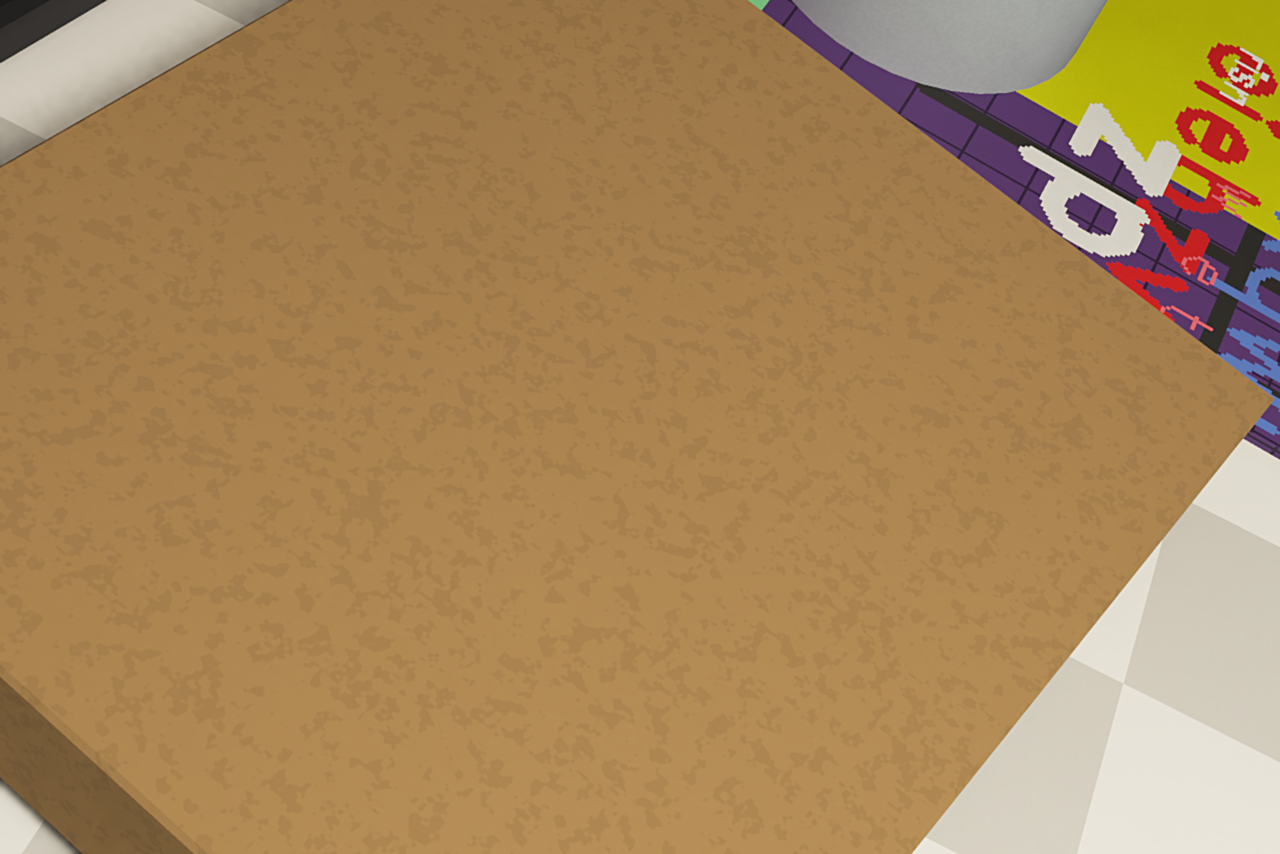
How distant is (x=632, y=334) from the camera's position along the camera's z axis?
0.33 m

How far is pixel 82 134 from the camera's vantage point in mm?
320

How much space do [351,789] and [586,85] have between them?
135 mm

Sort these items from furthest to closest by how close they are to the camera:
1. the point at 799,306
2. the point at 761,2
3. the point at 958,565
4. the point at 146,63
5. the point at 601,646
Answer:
1. the point at 761,2
2. the point at 146,63
3. the point at 799,306
4. the point at 958,565
5. the point at 601,646

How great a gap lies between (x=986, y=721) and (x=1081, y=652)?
5.2cm

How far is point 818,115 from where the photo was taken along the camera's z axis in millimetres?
370

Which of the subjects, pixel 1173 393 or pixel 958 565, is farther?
pixel 1173 393

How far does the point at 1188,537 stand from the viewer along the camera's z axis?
37.3 centimetres

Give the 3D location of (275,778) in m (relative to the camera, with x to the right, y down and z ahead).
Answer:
(-0.044, 0.042, 0.267)

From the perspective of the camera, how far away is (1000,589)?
1.045ft

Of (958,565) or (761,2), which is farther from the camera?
(761,2)

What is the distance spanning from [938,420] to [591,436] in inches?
2.22

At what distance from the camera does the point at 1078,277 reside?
36.4 centimetres

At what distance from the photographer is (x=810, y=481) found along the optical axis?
32.0cm

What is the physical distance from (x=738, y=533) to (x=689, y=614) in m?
0.02

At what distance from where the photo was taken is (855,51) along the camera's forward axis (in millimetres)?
420

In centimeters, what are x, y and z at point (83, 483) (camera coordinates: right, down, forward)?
(-7.1, 0.7, 28.4)

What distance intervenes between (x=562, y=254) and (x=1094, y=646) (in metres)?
0.10

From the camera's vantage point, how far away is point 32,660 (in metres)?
0.27

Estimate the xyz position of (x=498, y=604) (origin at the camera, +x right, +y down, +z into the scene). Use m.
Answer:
(-0.019, 0.023, 0.291)

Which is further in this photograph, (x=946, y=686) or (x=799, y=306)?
(x=799, y=306)

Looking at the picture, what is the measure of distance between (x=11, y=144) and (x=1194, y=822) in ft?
0.69

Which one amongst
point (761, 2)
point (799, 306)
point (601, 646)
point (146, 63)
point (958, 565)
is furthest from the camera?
point (761, 2)
